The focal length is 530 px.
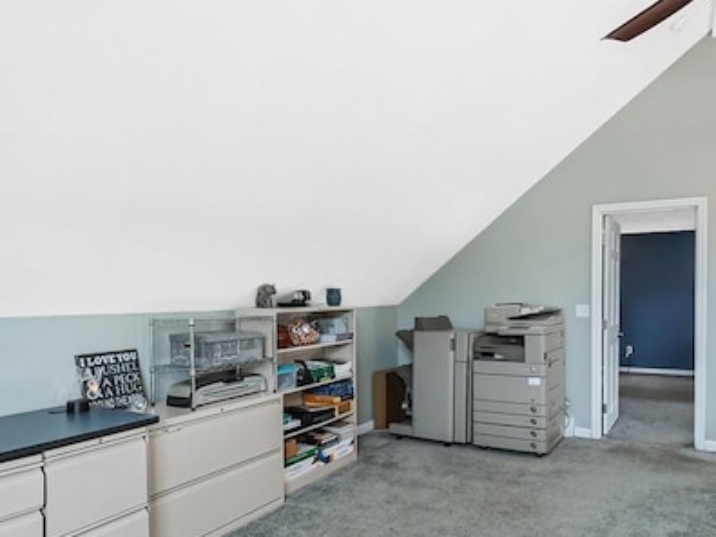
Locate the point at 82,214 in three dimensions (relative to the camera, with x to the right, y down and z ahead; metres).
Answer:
(-1.09, -0.21, 2.37)

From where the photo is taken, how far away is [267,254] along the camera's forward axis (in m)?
3.41

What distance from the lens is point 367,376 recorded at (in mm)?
4849

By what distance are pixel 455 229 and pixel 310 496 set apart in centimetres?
244

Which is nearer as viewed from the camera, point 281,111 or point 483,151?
point 281,111

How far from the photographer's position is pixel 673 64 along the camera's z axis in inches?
159

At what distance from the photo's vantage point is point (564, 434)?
4356 mm

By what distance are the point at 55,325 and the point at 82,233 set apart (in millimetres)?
533

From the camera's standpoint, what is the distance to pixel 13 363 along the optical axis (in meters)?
2.54

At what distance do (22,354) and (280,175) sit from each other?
1.40 metres

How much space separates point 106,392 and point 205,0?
1911mm

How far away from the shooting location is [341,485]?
137 inches

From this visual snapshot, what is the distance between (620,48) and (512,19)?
1322 mm

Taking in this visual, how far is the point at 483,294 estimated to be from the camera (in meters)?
4.90

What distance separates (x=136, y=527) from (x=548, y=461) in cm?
275

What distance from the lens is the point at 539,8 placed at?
261cm

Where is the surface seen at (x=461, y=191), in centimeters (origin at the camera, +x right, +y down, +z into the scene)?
(81, -59, 404)

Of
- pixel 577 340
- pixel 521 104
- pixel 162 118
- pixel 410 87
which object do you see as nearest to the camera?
pixel 162 118

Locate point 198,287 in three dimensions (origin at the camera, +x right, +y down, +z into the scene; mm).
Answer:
(-888, 120, 3226)

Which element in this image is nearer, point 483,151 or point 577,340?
point 483,151

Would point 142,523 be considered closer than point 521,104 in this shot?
Yes

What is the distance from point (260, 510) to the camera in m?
3.08

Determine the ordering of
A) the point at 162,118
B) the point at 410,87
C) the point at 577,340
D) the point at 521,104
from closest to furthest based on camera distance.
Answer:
the point at 162,118 < the point at 410,87 < the point at 521,104 < the point at 577,340
